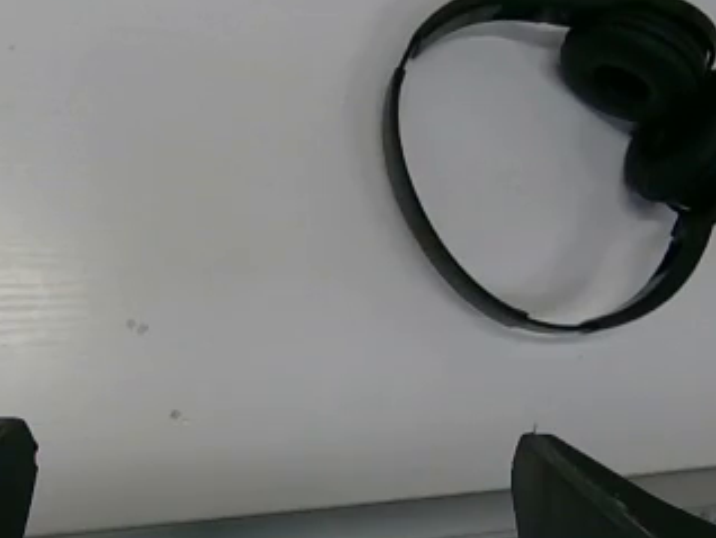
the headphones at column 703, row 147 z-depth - 413 mm.
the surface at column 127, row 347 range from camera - 363 mm.
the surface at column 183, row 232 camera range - 377 mm.
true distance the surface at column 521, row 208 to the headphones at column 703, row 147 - 85 mm.
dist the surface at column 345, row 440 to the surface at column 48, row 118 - 187 mm.
